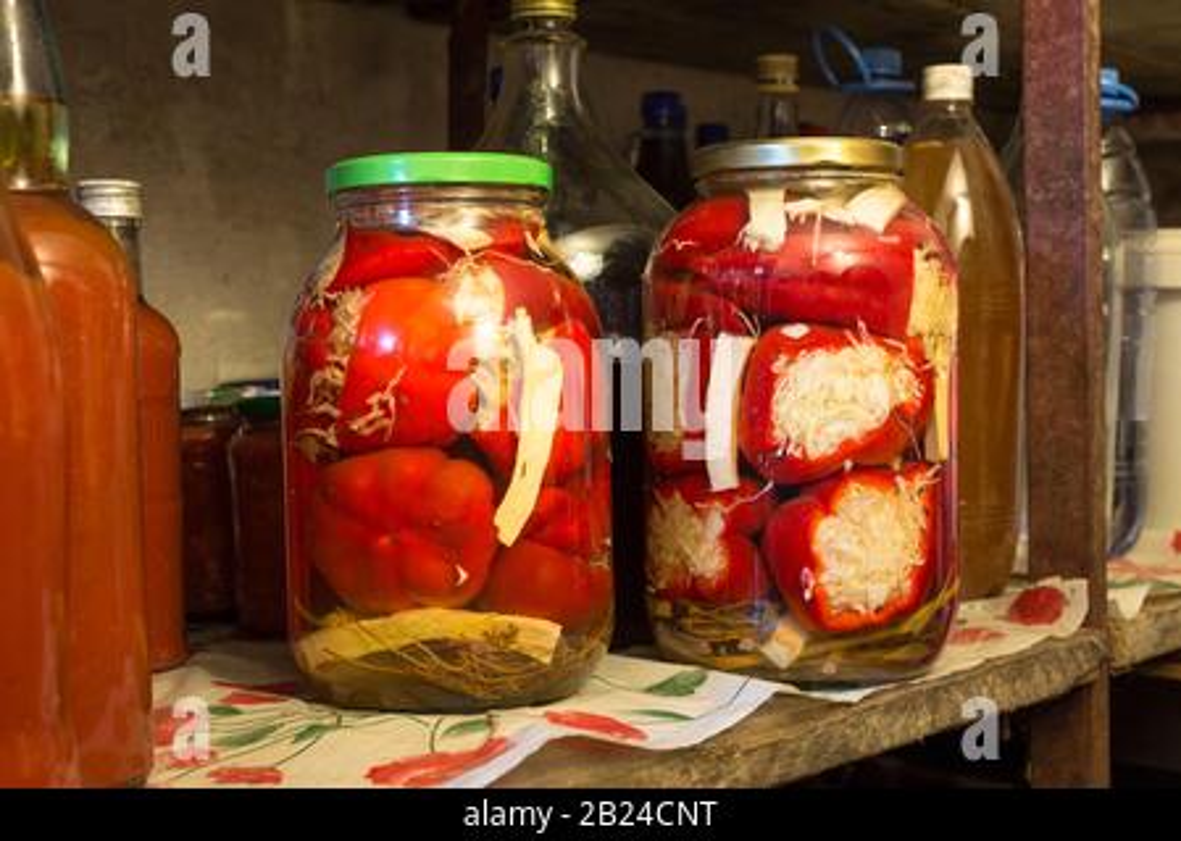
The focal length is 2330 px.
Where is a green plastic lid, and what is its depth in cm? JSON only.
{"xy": [440, 169], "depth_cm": 101.7}
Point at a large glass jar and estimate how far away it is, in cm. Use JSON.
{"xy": [443, 448], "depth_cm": 99.9}
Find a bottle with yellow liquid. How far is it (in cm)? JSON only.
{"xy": [985, 314], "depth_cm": 130.4}
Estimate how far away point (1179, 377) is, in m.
1.531
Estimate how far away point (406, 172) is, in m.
1.018
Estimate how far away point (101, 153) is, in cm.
153.1
